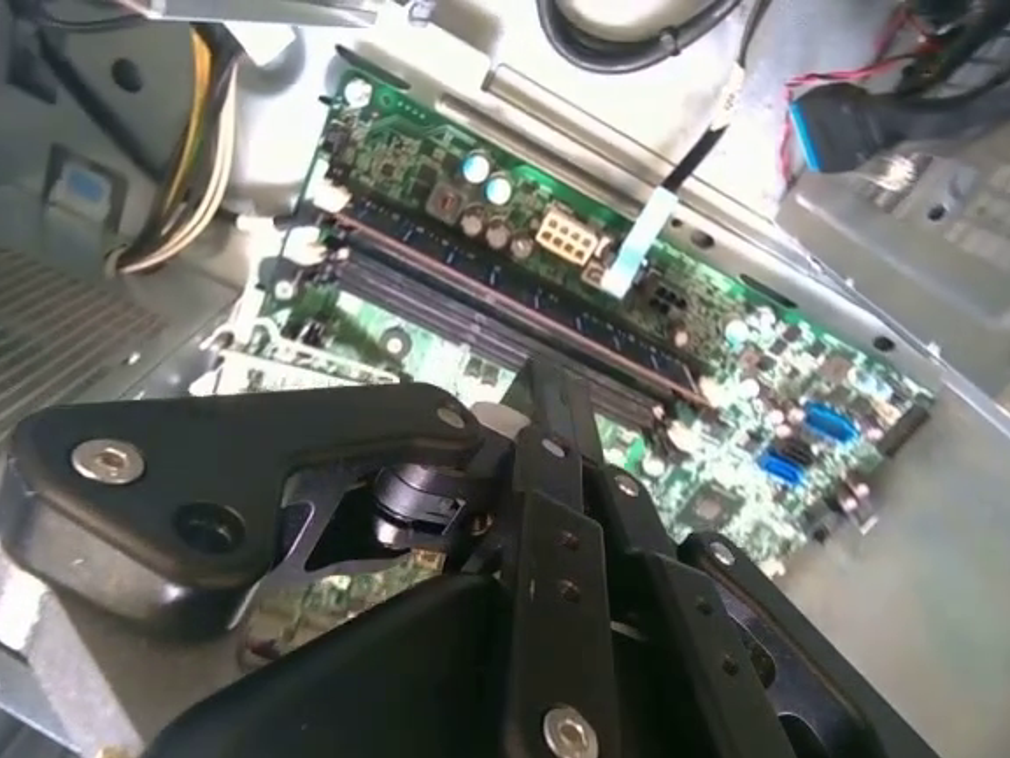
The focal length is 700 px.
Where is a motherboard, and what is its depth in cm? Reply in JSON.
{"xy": [453, 264], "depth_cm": 21.9}
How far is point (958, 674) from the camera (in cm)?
21.7
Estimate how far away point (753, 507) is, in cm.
29.4
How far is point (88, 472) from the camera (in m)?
0.07
